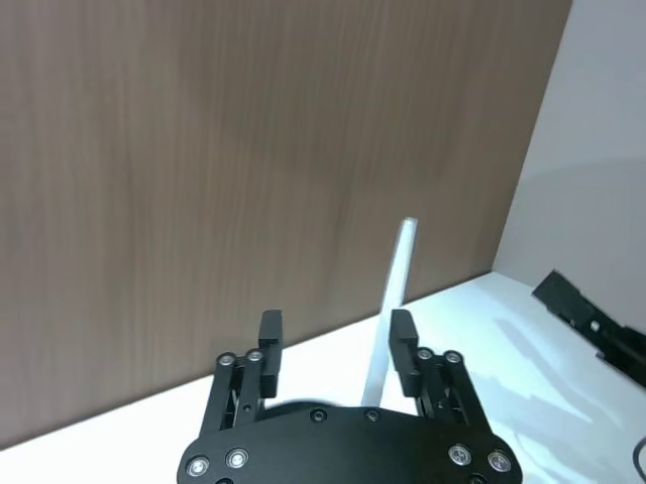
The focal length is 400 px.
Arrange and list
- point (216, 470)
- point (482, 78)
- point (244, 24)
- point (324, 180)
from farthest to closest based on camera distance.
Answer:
point (482, 78)
point (324, 180)
point (244, 24)
point (216, 470)

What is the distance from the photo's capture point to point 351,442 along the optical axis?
10.7 centimetres

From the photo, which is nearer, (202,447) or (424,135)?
(202,447)

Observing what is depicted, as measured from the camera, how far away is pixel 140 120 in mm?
283

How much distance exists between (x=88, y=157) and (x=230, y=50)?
0.452ft

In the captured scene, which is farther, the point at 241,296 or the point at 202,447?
the point at 241,296

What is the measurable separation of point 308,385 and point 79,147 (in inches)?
12.64

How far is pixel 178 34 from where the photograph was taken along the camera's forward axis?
287mm

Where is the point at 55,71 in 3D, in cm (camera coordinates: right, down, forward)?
(-16.4, -10.1, 24.0)

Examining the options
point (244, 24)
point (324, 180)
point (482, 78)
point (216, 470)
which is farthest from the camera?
point (482, 78)

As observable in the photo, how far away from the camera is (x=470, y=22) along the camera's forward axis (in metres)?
0.498

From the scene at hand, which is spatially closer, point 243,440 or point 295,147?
point 243,440

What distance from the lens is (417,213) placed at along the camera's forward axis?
1.887 ft

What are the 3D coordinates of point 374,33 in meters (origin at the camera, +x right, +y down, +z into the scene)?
(0.051, -0.206, 0.403)

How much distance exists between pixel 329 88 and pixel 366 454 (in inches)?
13.82

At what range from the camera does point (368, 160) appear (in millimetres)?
464

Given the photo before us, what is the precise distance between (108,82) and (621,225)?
2.464 feet

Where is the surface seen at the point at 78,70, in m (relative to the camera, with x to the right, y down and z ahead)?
(-0.155, -0.105, 0.248)

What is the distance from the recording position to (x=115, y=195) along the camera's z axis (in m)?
0.288

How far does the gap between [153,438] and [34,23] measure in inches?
12.40

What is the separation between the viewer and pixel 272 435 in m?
0.109

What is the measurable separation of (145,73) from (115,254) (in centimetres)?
13.7

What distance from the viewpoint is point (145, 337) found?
35.5cm
